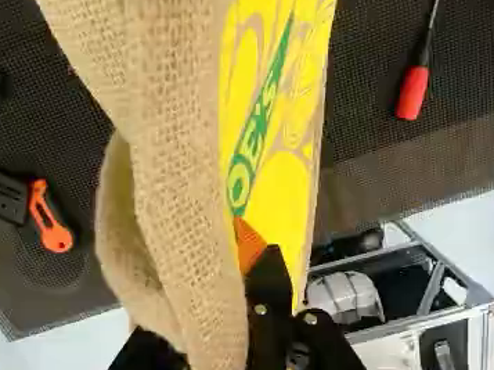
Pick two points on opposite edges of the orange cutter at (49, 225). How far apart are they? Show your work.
Physical span ≈ 9.9 cm
Edge pixels: (29, 185), (62, 252)
Span in the image = √((62 − 29)² + (252 − 185)²) = 75 px
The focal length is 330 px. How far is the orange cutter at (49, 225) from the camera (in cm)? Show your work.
Depth = focal length × physical span ÷ span in the image = 330 × 9.9 ÷ 75 = 43.6 cm
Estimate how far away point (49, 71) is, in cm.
38.7
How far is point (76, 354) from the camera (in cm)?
137.0
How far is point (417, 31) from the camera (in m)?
0.401
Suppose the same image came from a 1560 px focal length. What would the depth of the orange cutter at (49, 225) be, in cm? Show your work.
Depth = focal length × physical span ÷ span in the image = 1560 × 9.9 ÷ 75 = 205.9 cm
